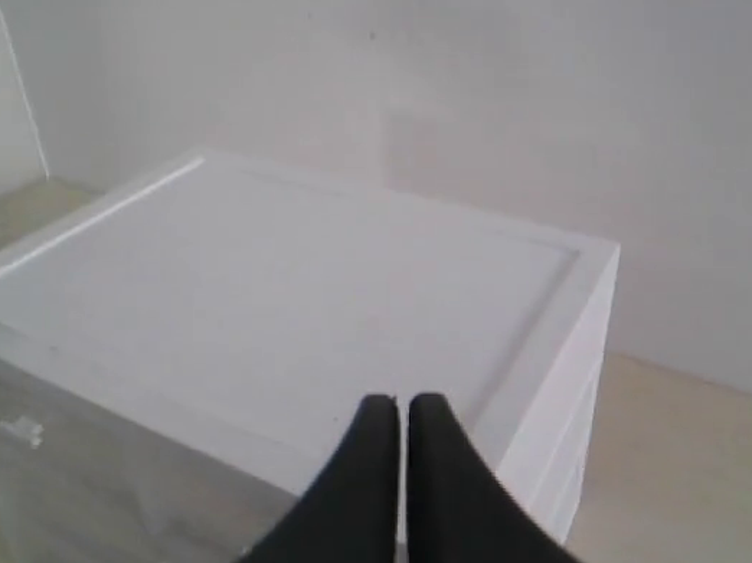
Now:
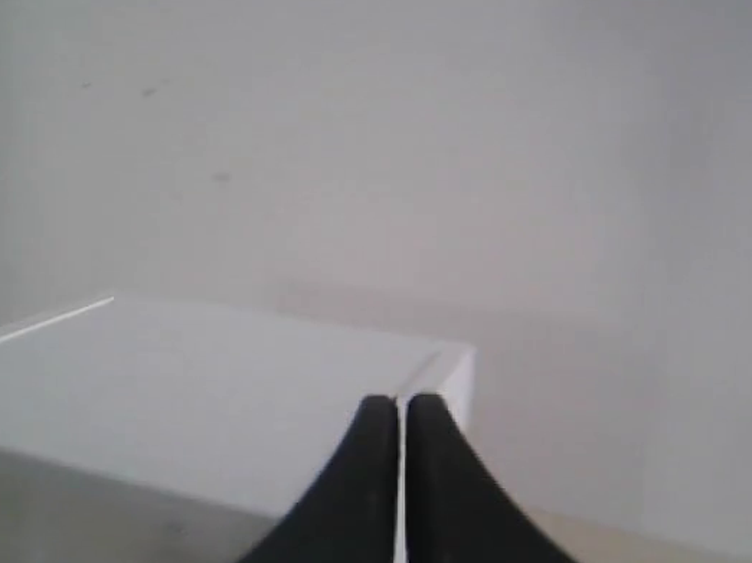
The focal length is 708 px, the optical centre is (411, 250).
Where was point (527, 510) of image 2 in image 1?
[670, 372]
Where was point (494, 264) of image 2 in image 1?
[656, 104]
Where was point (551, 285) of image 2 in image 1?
[730, 134]
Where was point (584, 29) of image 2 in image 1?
out of view
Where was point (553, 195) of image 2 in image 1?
[750, 14]
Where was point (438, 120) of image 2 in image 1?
out of view
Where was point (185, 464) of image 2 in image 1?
[274, 434]
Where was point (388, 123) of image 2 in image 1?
out of view
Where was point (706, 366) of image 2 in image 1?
out of view
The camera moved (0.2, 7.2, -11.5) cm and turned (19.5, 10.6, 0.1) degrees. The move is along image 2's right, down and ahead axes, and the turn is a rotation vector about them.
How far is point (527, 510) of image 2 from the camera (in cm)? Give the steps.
In image 1: (670, 372)
Lens distortion: small
Without the rotation = (670, 372) rotated by (-19.5, -10.6, -0.1) degrees = (551, 633)
Parallax in y = 633 − 510 = 123 px
Pixels from centre = 633 − 250 = 383 px
Depth = (focal length × move down − pixels from centre × move ahead) ÷ parallax = (708 × 7.2 − 383 × (-11.5)) ÷ 123 = (5097.6 − (-4404.5)) ÷ 123 = 9502.1 ÷ 123 = 77.3 cm
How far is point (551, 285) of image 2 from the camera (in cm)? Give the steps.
In image 1: (730, 134)
Lens distortion: small
Without the rotation = (730, 134) rotated by (-19.5, -10.6, -0.1) degrees = (583, 377)
Parallax in y = 377 − 285 = 92 px
Pixels from centre = 377 − 250 = 127 px
Depth = (focal length × move down − pixels from centre × move ahead) ÷ parallax = (708 × 7.2 − 127 × (-11.5)) ÷ 92 = (5097.6 − (-1460.5)) ÷ 92 = 6558.1 ÷ 92 = 71.3 cm
